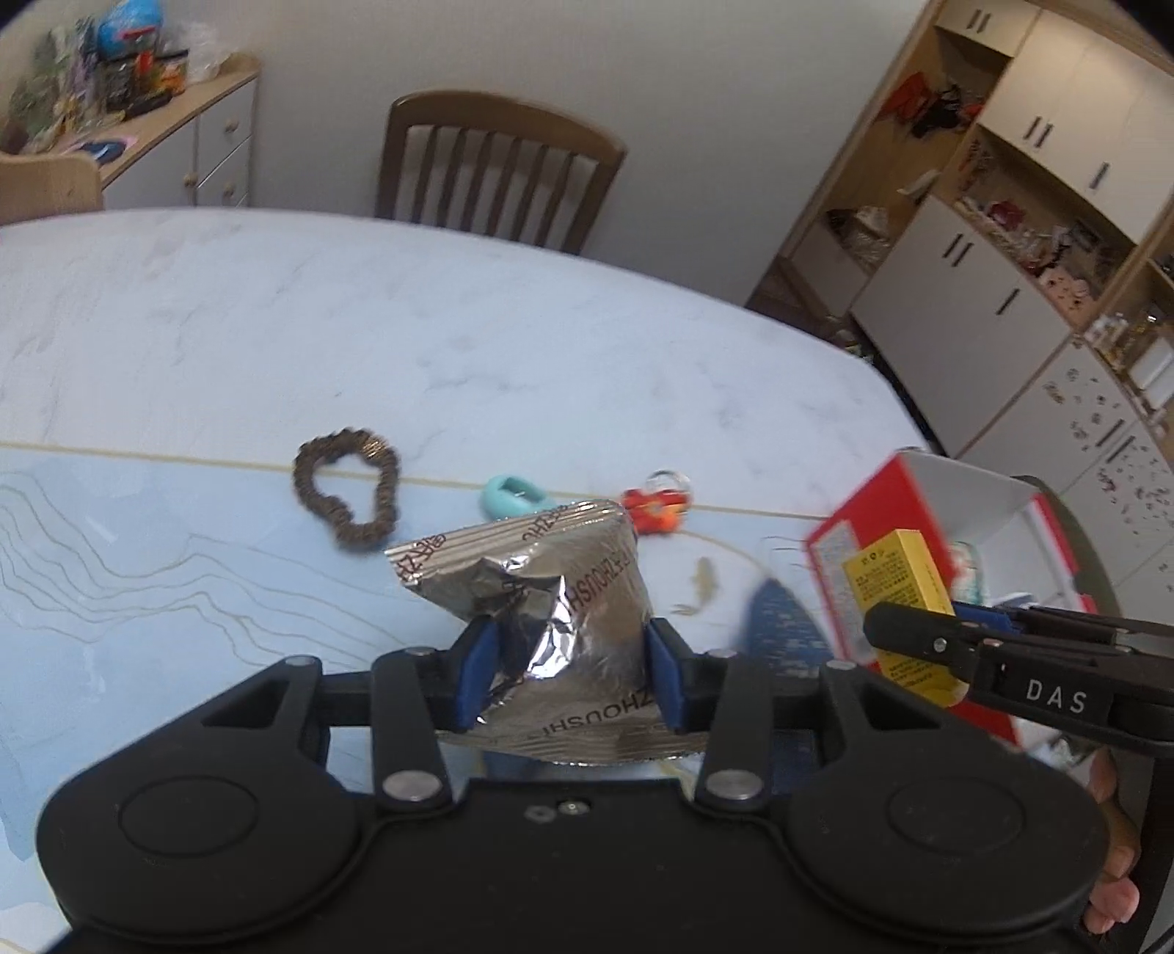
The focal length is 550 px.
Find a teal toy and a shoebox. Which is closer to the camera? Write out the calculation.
Teal toy: at (507, 494), depth: about 29.9 cm
Shoebox: at (955, 501), depth: about 38.5 cm
Depths: 29.9 < 38.5
Closer: teal toy
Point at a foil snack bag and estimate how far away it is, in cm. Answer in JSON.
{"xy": [556, 577], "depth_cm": 14.0}
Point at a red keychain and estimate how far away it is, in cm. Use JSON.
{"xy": [658, 505], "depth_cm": 34.0}
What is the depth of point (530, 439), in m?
0.357
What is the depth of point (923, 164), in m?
2.045
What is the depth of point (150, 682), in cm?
18.7
